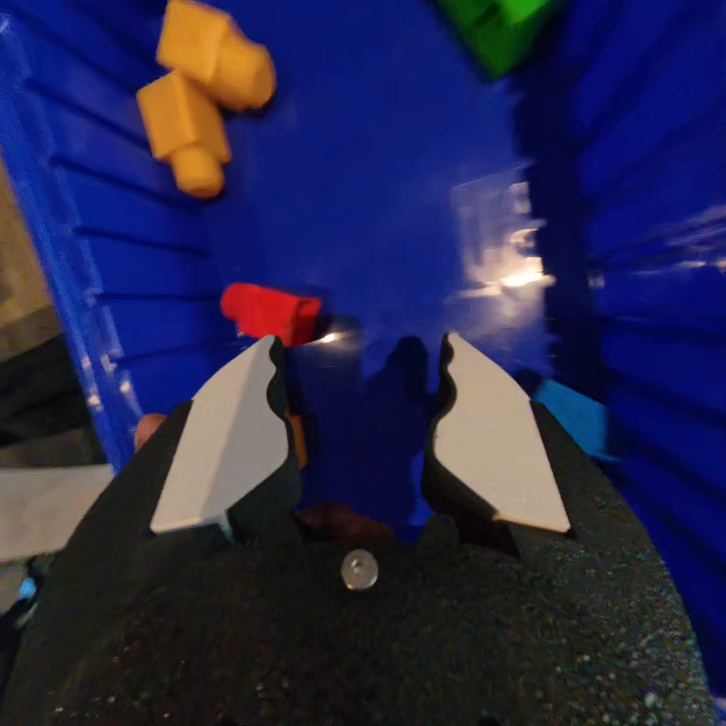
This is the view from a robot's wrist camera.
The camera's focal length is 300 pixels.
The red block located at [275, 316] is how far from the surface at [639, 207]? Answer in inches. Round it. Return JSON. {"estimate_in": 7}
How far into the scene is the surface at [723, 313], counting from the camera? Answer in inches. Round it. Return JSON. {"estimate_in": 4}
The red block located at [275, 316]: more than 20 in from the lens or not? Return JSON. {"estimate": false}
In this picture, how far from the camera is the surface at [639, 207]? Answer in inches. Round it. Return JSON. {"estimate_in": 5}
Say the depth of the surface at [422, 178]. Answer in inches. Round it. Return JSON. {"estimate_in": 7}
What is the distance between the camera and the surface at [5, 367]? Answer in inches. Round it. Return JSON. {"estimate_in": 39}
